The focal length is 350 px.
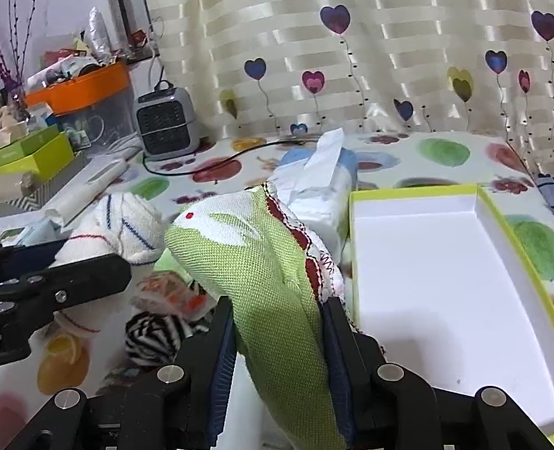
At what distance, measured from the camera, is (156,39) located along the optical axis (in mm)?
642

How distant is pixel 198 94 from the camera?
721mm

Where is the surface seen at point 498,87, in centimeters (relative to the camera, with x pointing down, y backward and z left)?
(-27.0, -54.4, -43.8)

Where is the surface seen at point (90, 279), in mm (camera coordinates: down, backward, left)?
(23, -131, 80)

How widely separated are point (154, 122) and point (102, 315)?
412 millimetres

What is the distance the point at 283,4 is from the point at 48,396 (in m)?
0.74

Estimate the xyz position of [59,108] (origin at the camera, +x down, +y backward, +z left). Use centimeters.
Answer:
(-29.4, -71.6, 55.1)

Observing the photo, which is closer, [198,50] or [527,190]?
[527,190]

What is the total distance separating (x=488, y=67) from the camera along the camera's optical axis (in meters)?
0.53

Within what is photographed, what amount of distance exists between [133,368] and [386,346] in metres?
0.21

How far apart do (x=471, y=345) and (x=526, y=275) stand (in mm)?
78

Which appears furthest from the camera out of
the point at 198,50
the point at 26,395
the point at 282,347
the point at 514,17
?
the point at 198,50

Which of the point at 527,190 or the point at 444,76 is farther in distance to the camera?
the point at 444,76

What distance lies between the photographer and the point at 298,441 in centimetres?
10.9

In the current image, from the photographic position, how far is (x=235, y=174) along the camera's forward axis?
537mm

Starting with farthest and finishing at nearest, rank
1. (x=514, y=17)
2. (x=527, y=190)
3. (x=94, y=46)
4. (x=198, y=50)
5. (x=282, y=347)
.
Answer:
(x=94, y=46)
(x=198, y=50)
(x=514, y=17)
(x=527, y=190)
(x=282, y=347)

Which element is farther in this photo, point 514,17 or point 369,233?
point 514,17

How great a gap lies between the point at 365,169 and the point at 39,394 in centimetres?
48.5

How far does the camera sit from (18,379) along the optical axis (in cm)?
24.8

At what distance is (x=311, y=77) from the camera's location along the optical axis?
670 millimetres

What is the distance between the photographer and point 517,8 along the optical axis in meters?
0.46

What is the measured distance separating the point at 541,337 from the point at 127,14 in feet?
3.54

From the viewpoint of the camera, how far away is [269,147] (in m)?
0.61
